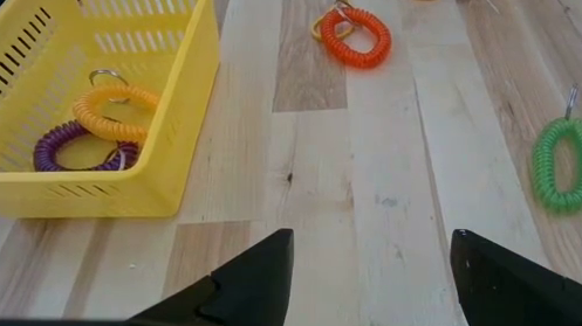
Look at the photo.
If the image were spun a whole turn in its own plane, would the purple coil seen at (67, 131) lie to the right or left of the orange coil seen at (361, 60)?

left

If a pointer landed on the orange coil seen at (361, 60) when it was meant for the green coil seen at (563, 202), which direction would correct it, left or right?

right

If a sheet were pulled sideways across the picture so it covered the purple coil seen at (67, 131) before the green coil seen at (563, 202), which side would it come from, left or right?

left

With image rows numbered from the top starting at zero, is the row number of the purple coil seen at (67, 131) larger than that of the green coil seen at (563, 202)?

no

